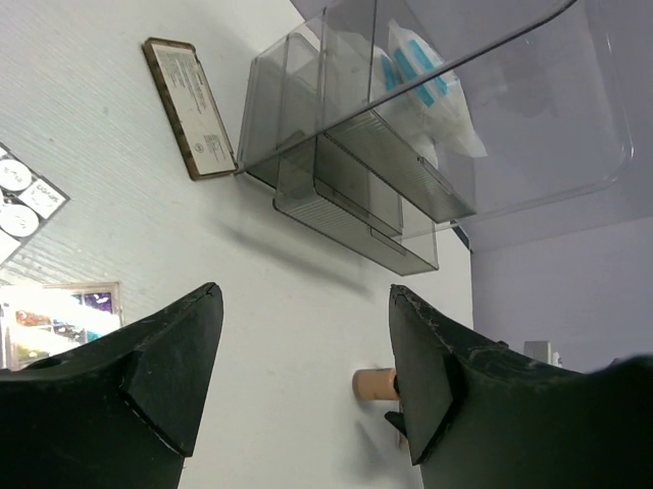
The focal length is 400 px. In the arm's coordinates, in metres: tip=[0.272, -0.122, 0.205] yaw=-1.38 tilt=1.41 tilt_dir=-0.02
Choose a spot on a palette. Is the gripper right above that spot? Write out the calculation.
Palette: pixel (56, 311)
Spot straight below the gripper: (73, 347)
Offset right in the image ≈ -0.015 m
Offset up in the image ≈ 0.020 m
Image right, in the arm's axes = (cos(yaw), sin(yaw)) = (cos(-1.38), sin(-1.38)) = (0.190, -0.982)
Image up, in the arm's axes = (-sin(yaw), cos(yaw)) = (0.982, 0.190)
Move = offset right × image right + offset up × image up = -0.015 × (0.190, -0.982) + 0.020 × (0.982, 0.190) = (0.017, 0.019) m
Target = tip + move = (0.272, -0.122) + (0.017, 0.019) = (0.289, -0.103) m
Distance to move = √(0.017² + 0.019²) = 0.025 m
Lined up (within 0.02 m)? 0.025 ≥ 0.02, so no
